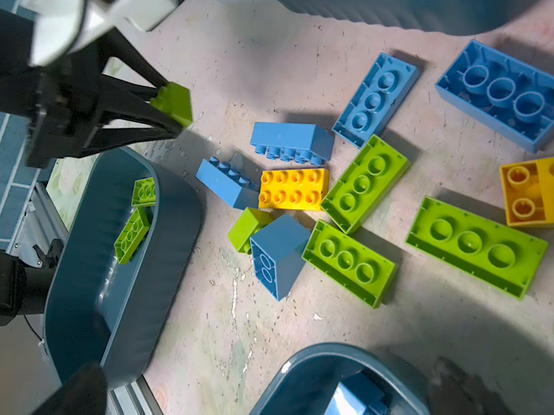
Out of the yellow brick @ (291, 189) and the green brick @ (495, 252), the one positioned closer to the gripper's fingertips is the green brick.
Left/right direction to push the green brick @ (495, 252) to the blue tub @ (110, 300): left.
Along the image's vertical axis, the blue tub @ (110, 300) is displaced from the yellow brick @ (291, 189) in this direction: down.
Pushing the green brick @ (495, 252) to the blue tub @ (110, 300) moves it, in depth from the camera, farther
